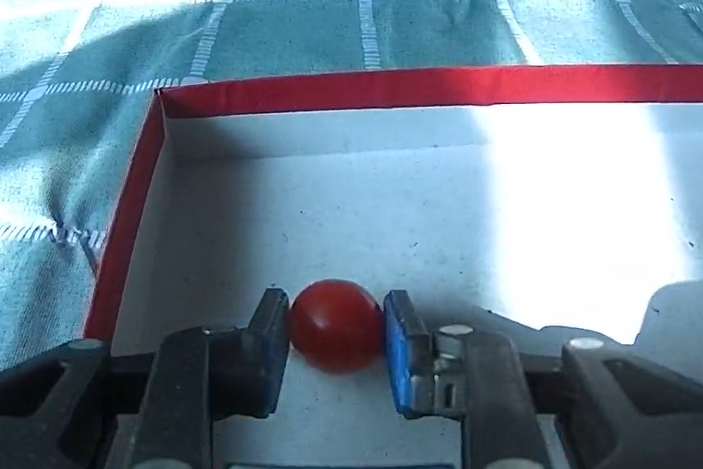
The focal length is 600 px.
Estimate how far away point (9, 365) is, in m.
0.162
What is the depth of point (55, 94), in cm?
29.0
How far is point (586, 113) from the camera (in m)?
0.251
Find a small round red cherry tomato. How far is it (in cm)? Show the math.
Pixel: (336, 317)
Opposite edges: (337, 280), (337, 373)
Span in the image = 373 - 280 = 93 px
Real span ~ 2.4 cm
Depth = focal length * real span / span in the image = 600 * 2.4 / 93 = 15.5 cm
